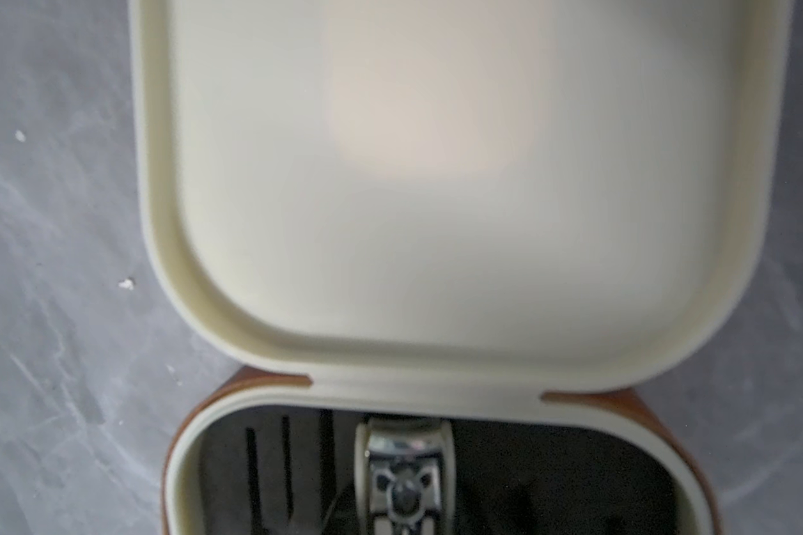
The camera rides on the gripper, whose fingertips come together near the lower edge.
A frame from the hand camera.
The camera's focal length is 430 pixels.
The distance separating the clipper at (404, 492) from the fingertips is 2.3 centimeters.
